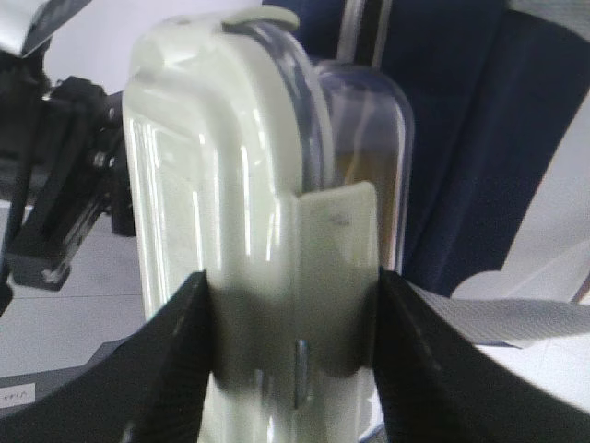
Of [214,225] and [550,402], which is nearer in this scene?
[550,402]

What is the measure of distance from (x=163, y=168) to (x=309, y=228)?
5.6cm

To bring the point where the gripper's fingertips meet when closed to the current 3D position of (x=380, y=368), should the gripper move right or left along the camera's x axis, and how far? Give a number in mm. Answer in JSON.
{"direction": "right", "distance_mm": 20}

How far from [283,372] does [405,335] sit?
27 millimetres

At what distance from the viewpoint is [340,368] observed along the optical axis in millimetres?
99

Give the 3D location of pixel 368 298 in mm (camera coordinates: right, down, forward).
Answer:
(16, 21, 101)

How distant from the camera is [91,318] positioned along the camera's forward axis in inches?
27.13

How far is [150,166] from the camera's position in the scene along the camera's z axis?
0.434 ft

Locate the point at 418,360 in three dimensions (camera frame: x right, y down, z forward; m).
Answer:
(0.021, 0.027, 0.079)

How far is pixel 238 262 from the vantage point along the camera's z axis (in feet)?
0.313

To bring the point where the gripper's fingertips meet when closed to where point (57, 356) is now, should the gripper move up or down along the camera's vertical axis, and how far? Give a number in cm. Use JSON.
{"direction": "down", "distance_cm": 19.4}

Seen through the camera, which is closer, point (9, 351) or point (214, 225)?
point (214, 225)

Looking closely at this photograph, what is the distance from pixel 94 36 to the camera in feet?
1.960

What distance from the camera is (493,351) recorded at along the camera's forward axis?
341mm

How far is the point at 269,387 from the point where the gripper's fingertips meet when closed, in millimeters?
27

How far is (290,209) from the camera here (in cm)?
8.4

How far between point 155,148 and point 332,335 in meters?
0.070

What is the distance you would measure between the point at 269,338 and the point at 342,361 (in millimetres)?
17

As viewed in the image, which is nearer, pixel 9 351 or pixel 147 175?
pixel 147 175

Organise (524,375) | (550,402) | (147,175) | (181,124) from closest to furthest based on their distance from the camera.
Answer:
(550,402), (181,124), (147,175), (524,375)

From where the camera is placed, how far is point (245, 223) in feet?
0.302

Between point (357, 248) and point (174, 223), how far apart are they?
5.7 cm

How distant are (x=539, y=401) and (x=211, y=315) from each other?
0.220ft

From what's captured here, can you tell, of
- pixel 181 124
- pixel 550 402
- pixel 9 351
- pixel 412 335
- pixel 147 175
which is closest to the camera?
pixel 550 402

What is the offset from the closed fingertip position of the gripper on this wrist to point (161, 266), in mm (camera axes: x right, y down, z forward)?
(-42, -6, 22)

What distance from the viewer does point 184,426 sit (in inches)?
3.30

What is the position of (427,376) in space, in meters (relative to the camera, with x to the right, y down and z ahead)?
(0.021, 0.028, 0.073)
